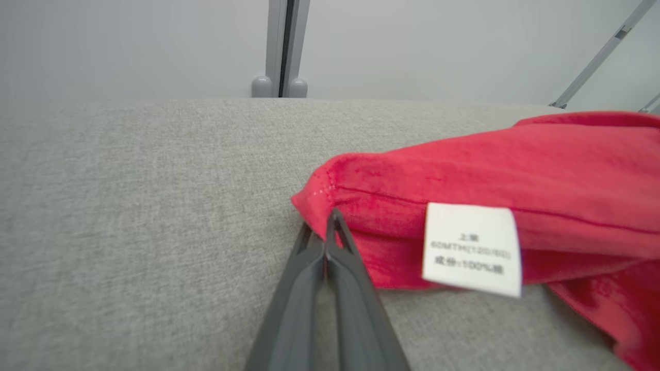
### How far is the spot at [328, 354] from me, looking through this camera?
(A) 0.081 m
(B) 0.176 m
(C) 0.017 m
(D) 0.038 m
A

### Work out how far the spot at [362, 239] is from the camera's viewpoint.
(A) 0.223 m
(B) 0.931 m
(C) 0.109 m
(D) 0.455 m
C

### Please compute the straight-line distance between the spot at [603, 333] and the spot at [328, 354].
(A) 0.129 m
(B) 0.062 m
A

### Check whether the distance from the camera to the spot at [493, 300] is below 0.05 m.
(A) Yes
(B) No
B

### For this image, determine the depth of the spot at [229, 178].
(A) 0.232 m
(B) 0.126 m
B

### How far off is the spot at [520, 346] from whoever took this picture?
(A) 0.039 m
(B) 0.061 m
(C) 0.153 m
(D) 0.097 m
D

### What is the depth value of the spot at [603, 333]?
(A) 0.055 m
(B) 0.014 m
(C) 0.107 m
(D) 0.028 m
C

